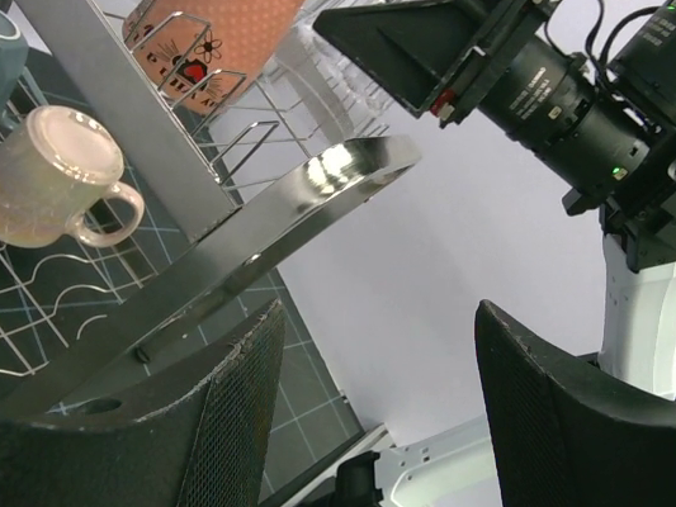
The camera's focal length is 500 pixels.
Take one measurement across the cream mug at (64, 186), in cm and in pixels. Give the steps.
True span ≈ 12.2 cm
Edge pixels: (64, 107), (64, 233)
Apparent span = 233 - 107 = 126 px
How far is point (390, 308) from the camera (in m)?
0.911
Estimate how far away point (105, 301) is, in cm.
51.9
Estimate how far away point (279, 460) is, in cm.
66.4
